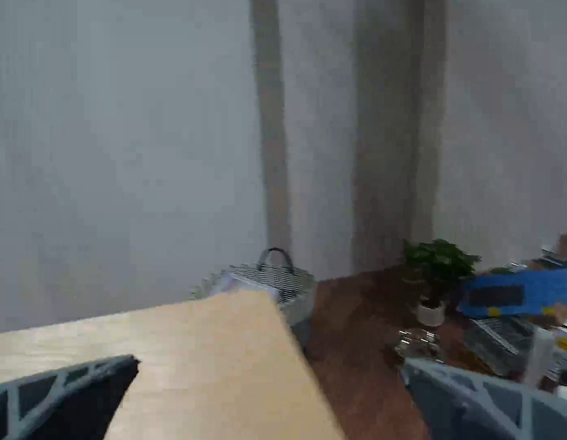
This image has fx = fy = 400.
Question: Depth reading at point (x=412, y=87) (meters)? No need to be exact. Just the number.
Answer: 1.8

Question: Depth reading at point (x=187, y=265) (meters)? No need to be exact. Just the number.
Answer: 1.6

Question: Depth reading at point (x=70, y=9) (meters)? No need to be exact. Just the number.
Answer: 1.3

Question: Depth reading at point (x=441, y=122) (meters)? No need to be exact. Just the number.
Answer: 1.7

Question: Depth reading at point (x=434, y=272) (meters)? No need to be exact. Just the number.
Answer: 1.6

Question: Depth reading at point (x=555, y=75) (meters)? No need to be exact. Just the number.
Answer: 1.8

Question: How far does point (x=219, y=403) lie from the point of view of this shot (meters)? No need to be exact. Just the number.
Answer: 0.3

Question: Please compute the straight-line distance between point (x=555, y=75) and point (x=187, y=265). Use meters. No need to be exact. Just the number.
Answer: 1.9

